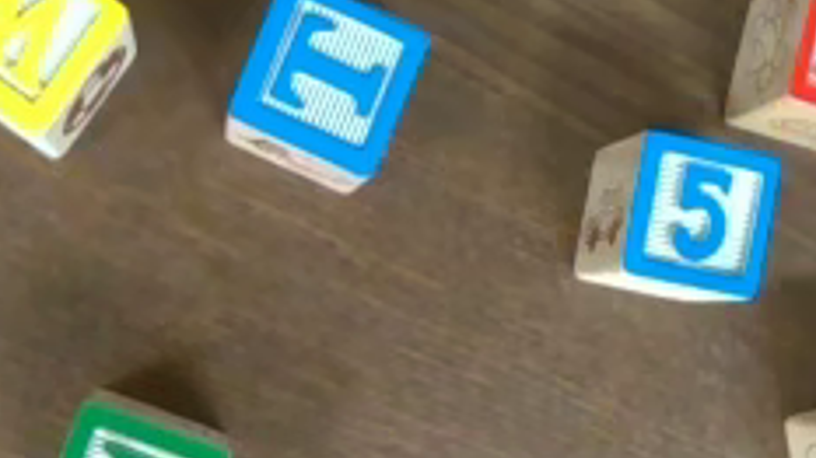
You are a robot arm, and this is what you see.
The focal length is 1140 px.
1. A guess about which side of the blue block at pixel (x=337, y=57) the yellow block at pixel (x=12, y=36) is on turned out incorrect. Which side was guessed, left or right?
right
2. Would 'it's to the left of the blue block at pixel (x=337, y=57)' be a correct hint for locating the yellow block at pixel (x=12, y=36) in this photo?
yes
